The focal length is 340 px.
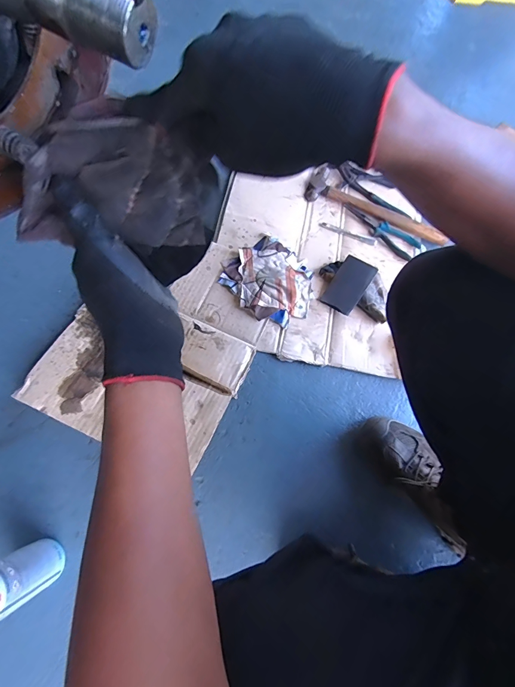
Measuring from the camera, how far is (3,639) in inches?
20.30

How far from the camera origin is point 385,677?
26.4 cm

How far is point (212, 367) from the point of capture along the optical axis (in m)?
0.626

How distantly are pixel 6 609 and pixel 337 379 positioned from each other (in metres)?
0.566

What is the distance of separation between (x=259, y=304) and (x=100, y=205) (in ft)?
1.374

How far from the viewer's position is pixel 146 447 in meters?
0.211

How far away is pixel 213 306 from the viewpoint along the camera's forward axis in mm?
650

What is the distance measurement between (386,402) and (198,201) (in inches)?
21.22

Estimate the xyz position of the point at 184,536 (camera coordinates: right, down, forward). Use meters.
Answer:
(-0.044, 0.116, 0.206)

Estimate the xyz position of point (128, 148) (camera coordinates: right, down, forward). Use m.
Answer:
(-0.104, -0.157, 0.275)

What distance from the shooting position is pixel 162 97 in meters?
0.240

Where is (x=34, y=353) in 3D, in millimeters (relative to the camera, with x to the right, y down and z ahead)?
(-410, 19, 628)

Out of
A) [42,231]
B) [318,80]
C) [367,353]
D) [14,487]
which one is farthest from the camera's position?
[367,353]

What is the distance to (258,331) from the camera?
65.6 centimetres

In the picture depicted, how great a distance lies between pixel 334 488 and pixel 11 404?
585mm

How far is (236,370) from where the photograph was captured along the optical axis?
637 millimetres

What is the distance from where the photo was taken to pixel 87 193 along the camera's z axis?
10.48 inches

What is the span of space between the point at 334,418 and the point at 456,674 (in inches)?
15.57

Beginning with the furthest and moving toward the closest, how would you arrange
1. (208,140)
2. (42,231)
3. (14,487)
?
(14,487), (42,231), (208,140)

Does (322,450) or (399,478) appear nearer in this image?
(399,478)

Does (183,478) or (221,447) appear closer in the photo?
(183,478)

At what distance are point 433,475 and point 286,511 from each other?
24.9cm
